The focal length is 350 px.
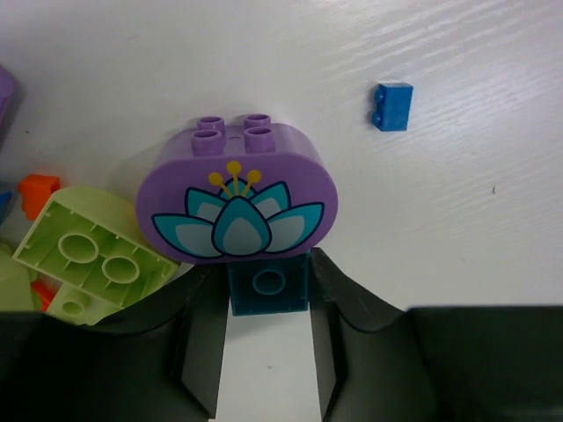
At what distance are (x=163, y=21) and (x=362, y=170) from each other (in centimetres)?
8.7

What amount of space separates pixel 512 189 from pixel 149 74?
153 millimetres

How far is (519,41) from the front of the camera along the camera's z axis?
0.391 ft

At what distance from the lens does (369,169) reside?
0.452 feet

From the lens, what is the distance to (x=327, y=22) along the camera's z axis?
4.35 inches

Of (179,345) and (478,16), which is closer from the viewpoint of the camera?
(179,345)

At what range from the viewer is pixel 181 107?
11.9 cm

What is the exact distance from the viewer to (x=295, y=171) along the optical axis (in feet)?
0.329

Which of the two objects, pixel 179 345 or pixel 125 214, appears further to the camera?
pixel 125 214

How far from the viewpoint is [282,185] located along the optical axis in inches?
4.01

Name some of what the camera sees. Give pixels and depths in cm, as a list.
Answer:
- orange brick [38,192]: 12.1 cm
- yellow-green brick [89,255]: 12.1 cm
- big purple brick [233,188]: 10.1 cm
- small blue brick [393,105]: 12.0 cm
- small teal brick [268,285]: 12.9 cm

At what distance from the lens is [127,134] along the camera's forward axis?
122 mm

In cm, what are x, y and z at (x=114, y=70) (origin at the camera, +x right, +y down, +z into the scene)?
(-5.5, -4.6, 11.1)

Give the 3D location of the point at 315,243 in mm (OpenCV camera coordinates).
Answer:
(10, 11, 113)

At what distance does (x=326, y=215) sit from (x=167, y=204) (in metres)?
0.048

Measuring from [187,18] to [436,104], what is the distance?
0.300 ft

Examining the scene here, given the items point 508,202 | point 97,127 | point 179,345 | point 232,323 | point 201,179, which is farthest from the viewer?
point 232,323

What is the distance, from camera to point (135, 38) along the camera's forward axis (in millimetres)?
107
